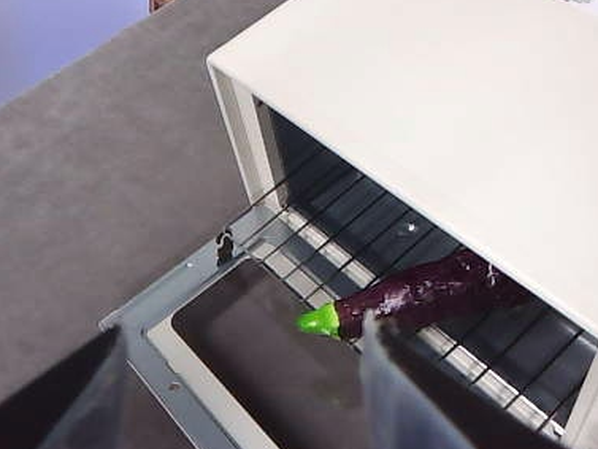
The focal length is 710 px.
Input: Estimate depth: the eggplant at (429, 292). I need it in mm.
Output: 436
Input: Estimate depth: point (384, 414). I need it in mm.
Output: 117
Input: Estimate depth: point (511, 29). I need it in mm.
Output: 430
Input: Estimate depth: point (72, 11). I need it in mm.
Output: 1425
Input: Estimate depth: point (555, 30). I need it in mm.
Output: 424
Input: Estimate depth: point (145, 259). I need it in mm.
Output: 619
